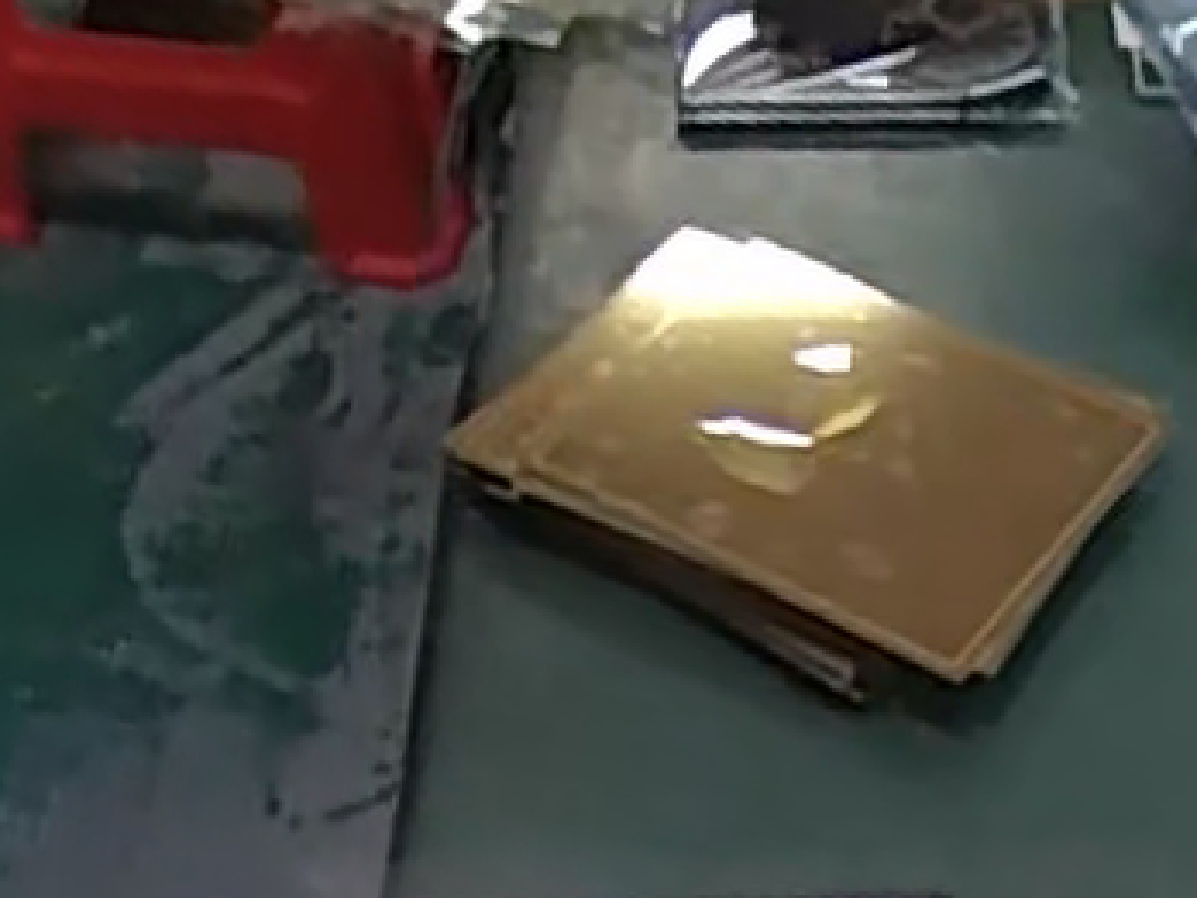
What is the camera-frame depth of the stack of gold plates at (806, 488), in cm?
44.3
